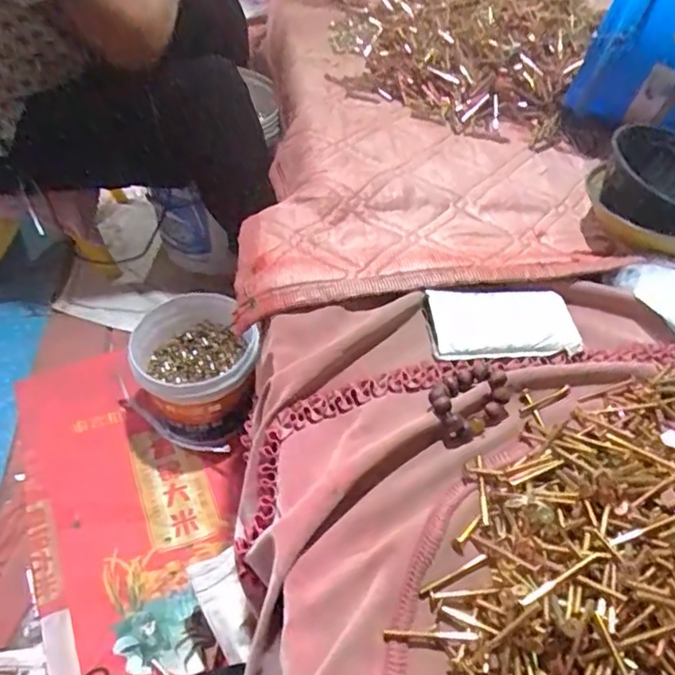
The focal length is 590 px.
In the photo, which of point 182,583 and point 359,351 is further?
point 182,583

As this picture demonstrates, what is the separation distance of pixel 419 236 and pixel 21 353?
0.814 m

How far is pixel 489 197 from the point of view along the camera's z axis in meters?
0.823

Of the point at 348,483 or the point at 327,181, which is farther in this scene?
the point at 327,181

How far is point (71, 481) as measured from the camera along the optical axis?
3.174 ft

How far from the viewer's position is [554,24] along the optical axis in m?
1.113

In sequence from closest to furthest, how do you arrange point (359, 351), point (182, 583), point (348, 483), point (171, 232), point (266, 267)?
point (348, 483) → point (359, 351) → point (266, 267) → point (182, 583) → point (171, 232)

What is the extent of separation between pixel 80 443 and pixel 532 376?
767 mm

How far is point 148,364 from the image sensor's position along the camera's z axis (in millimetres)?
1046

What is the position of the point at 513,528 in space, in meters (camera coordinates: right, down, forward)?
(0.145, 0.157, 0.488)

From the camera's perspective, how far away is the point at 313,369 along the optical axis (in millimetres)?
589

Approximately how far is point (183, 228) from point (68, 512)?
582 millimetres

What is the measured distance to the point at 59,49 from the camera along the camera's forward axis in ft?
2.861

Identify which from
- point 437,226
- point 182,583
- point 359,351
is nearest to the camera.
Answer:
point 359,351

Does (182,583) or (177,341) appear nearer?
(182,583)

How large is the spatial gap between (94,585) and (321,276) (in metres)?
0.603

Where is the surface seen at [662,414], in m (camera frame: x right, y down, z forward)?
(0.321, 0.076, 0.584)

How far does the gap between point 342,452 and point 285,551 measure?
9.6 centimetres

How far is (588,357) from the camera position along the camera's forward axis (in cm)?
63.2

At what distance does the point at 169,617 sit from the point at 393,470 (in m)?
0.524

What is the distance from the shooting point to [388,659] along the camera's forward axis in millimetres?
427

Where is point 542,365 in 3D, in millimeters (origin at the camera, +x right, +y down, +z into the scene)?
(212, 29, 613)

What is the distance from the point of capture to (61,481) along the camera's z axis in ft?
3.178
